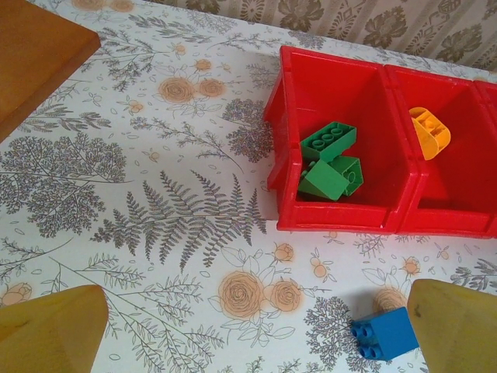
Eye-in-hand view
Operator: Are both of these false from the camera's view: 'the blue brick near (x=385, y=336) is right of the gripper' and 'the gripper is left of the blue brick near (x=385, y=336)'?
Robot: no
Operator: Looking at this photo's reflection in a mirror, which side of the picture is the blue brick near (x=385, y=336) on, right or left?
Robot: left
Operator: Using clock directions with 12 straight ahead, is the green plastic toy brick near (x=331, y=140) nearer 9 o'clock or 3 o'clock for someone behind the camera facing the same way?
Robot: 3 o'clock
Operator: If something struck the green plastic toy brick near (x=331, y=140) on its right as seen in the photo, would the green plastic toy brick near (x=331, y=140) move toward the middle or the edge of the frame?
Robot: the middle
